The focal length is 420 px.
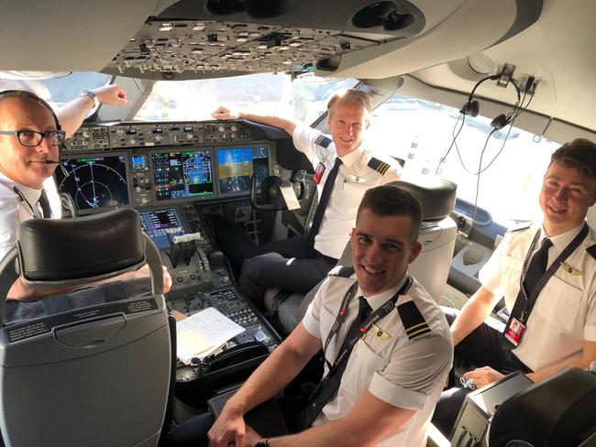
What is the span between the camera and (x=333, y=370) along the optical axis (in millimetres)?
1362

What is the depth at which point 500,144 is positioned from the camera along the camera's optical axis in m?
2.87

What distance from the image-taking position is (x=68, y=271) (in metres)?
0.99

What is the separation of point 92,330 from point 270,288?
160 centimetres

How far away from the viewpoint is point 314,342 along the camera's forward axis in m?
1.52

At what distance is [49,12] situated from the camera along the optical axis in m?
0.68

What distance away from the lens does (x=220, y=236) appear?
10.4 ft

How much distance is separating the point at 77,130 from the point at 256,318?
1550mm

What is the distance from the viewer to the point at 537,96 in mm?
2061

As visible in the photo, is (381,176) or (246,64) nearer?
(246,64)

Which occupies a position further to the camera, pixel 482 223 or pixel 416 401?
pixel 482 223

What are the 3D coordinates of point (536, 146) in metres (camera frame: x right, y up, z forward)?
(1.59, 0.52, 2.78)

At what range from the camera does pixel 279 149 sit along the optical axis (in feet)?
10.9

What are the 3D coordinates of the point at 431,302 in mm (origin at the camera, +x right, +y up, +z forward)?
(410, -244, 1282)

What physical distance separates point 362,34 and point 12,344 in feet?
4.01

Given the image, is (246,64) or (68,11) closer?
(68,11)

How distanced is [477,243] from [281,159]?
159 cm

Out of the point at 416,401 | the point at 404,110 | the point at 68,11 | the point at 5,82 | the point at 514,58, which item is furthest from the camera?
the point at 404,110

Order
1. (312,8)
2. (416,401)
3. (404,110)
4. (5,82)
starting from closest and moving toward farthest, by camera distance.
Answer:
1. (312,8)
2. (416,401)
3. (5,82)
4. (404,110)

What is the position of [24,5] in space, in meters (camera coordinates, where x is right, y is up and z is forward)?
(-0.43, 0.34, 0.65)

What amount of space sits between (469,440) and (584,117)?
167 centimetres

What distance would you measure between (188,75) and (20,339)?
179cm

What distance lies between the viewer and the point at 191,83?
115 inches
